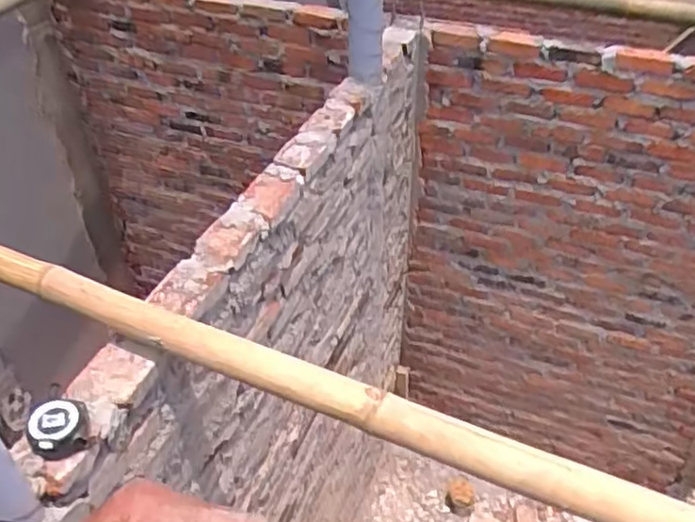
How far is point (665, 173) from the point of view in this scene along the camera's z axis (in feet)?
7.724

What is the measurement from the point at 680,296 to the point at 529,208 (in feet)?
2.282

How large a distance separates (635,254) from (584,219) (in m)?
0.244

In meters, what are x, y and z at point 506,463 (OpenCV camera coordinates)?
(0.202, 0.257, 0.839)

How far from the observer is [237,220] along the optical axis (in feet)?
4.759

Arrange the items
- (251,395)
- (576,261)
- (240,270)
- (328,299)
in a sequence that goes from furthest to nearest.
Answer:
(576,261) > (328,299) > (251,395) > (240,270)

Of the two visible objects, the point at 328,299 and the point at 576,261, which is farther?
the point at 576,261

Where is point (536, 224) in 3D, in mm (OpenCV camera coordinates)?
(785, -151, 2748)

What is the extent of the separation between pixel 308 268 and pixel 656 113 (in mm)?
1300

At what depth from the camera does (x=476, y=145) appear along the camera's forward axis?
2.711m

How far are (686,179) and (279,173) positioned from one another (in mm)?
1529

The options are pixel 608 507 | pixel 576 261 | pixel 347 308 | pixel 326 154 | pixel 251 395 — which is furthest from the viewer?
pixel 576 261

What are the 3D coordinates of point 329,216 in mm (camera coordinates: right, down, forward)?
(-54, -132, 1964)

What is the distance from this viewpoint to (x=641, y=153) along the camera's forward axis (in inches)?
91.19

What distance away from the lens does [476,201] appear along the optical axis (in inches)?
112.23

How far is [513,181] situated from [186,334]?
1.980m

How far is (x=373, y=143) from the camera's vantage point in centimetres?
221.8

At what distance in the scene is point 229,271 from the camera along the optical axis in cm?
132.5

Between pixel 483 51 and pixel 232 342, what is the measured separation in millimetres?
1704

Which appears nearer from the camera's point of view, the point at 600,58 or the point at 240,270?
the point at 240,270

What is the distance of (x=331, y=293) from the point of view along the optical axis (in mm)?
2164

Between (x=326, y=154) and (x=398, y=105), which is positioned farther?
(x=398, y=105)

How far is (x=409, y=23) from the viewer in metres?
2.521
